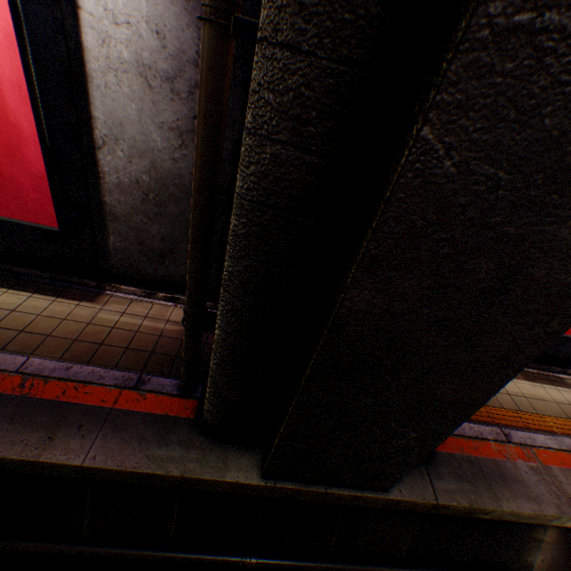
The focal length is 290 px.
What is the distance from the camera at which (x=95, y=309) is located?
4520mm

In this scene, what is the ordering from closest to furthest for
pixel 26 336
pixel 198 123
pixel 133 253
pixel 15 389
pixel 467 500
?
1. pixel 198 123
2. pixel 15 389
3. pixel 467 500
4. pixel 26 336
5. pixel 133 253

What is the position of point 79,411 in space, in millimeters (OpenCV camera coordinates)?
(-2368, 1454, 3287)

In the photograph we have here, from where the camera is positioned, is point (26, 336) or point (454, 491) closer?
point (454, 491)

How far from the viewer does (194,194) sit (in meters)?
2.28

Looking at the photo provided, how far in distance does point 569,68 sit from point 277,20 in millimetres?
1229

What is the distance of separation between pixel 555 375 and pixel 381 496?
539cm

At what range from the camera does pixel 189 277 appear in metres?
2.73

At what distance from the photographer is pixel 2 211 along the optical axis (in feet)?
11.6

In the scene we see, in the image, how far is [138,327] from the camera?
4.43 m

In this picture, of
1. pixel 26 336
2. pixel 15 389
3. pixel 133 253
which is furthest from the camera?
pixel 133 253

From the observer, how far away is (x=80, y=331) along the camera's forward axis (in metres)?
4.13

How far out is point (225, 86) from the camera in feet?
6.16

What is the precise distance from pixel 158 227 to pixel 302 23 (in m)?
3.69

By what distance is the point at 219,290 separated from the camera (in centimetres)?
508

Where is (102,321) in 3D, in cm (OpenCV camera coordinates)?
(-280, 55, 436)

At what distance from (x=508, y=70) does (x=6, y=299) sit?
6.03m

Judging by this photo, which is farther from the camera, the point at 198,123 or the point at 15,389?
the point at 15,389

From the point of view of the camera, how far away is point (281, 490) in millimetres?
3256

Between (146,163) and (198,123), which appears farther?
(146,163)

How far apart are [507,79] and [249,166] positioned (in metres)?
1.26

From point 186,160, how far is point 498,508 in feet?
19.7

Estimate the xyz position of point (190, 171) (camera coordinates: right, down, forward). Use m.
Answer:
(-1.30, -1.56, 3.91)
